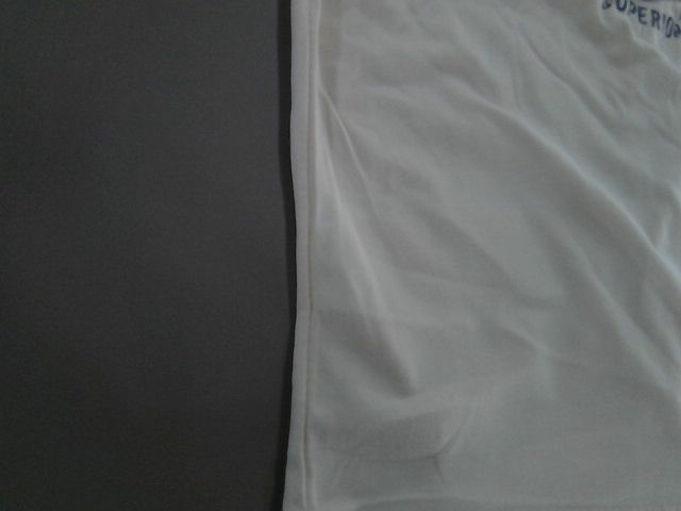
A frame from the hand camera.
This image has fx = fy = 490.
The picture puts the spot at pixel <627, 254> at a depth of 20.3 cm.
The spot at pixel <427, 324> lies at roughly 18.3 cm from the camera.
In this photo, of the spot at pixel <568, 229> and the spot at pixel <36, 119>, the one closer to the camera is the spot at pixel <36, 119>.
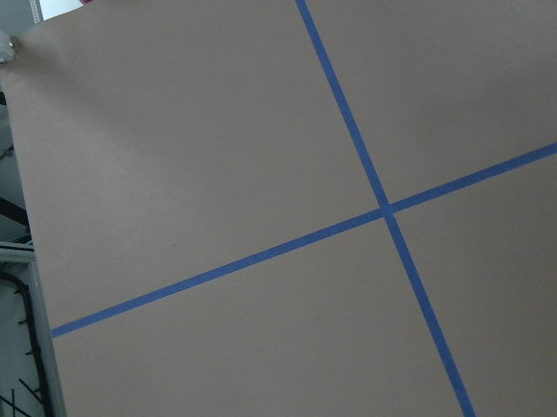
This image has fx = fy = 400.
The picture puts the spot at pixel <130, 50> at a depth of 50.7 cm.
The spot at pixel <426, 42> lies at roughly 43.3 cm from the camera.
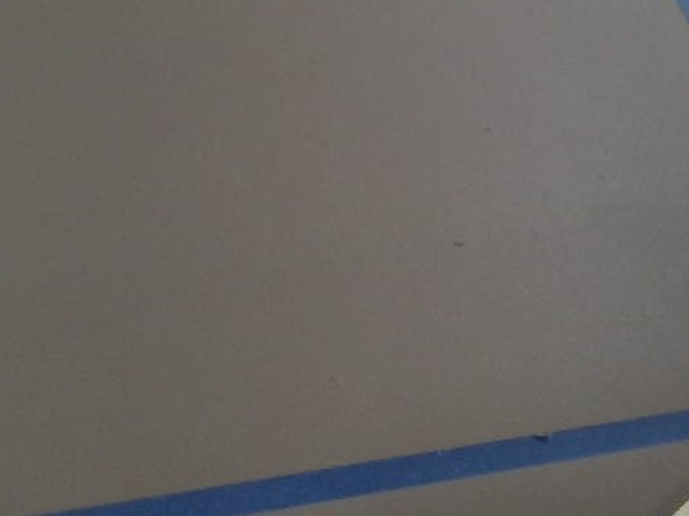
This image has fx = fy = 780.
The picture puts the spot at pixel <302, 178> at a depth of 29.0 cm.
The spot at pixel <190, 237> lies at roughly 27.3 cm from the camera.
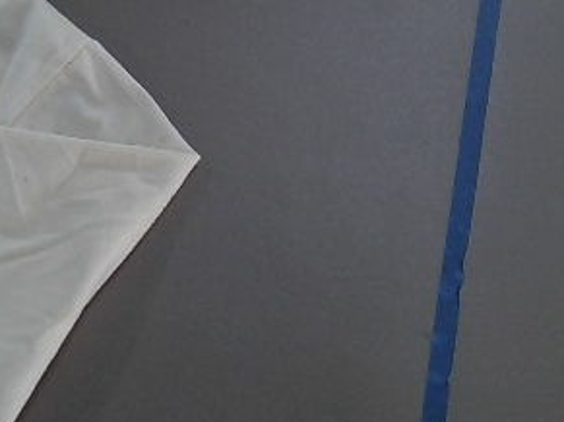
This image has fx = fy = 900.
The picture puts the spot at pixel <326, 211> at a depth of 40.3 cm.
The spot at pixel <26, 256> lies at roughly 37.9 cm from the camera.
